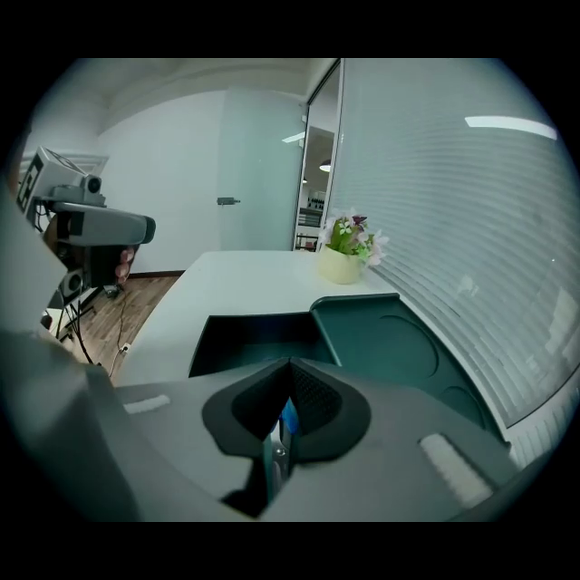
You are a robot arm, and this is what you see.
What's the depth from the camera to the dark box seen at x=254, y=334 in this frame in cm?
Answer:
16.7
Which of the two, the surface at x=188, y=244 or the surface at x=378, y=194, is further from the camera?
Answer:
surface at x=188, y=244
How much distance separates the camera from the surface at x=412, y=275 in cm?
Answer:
33.2
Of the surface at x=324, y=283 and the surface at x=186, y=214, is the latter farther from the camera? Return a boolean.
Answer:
True
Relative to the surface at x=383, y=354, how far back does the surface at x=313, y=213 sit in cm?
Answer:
159.9
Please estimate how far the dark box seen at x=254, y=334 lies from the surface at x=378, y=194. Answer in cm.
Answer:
62.6
